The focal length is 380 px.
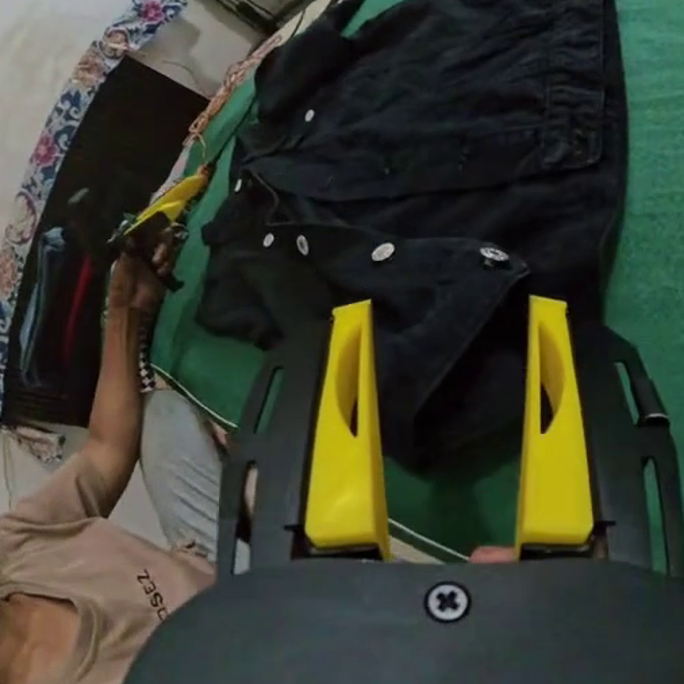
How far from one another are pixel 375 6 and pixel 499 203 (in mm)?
507

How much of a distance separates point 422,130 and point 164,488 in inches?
25.48

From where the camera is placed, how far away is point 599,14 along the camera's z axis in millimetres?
186

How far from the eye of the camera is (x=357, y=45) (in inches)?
18.15

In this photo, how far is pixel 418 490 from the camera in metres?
0.27

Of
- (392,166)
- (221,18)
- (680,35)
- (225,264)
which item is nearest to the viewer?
(680,35)

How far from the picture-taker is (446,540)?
0.793ft

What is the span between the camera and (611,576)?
40 millimetres

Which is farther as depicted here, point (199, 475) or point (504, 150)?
point (199, 475)

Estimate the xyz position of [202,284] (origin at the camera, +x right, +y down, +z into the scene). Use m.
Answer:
(-0.273, -0.104, 0.724)

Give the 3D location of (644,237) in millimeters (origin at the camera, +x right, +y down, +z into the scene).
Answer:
(179, -63, 172)

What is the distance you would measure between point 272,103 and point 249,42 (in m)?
1.42

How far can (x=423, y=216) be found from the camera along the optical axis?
0.30m

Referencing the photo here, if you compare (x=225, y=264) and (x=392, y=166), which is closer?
(x=392, y=166)

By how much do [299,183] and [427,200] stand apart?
22.9 centimetres

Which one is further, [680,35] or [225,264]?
[225,264]

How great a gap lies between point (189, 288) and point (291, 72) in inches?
18.12

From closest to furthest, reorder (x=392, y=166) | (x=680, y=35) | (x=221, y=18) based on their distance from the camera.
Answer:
1. (x=680, y=35)
2. (x=392, y=166)
3. (x=221, y=18)

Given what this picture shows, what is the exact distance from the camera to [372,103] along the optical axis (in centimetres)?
40.3

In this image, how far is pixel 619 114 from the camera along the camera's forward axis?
183 millimetres

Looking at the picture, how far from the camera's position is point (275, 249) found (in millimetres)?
462

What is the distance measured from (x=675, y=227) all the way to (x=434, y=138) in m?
0.22

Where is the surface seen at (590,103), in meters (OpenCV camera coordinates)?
(0.165, -0.171, 0.193)
